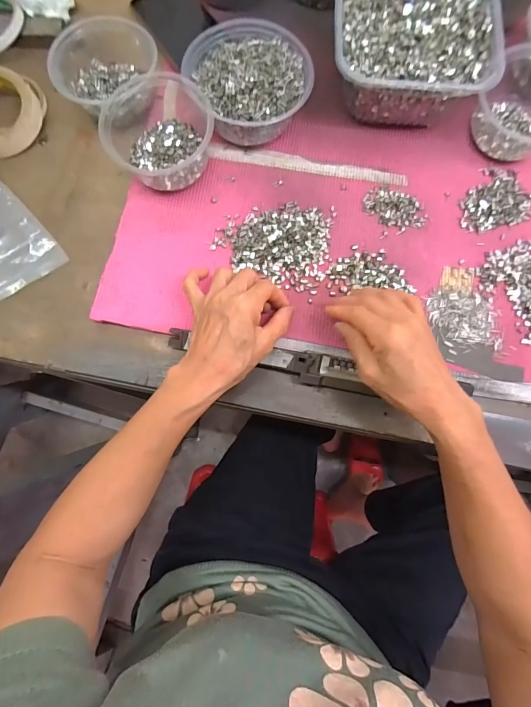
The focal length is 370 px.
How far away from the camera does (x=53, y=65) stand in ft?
1.313

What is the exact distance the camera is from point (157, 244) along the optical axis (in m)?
0.410

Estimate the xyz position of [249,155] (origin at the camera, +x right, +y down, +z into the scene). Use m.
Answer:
(-0.019, -0.235, 0.437)

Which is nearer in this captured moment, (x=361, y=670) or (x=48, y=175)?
(x=361, y=670)

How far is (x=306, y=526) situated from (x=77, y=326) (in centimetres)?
44.6

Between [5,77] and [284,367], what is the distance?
0.468m

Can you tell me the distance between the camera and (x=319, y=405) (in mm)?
390

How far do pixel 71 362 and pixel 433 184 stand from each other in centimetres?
45.5

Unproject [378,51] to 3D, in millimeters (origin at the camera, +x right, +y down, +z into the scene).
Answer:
(119, -318, 388)

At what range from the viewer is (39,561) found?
293 mm

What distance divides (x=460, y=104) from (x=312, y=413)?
0.415 meters

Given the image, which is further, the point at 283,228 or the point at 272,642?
the point at 283,228

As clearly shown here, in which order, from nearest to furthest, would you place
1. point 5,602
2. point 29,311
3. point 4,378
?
point 5,602 < point 29,311 < point 4,378

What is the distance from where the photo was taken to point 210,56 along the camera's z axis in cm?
40.3

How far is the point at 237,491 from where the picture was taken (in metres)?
0.562

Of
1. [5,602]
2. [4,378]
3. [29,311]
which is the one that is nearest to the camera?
[5,602]

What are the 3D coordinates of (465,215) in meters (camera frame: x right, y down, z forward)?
(0.230, -0.159, 0.424)

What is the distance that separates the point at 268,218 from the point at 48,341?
0.896 ft

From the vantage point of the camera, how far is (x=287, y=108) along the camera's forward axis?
0.392 meters

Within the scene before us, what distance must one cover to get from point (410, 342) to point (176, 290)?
0.245 meters

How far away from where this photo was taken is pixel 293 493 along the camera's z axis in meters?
0.579

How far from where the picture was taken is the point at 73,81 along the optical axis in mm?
423
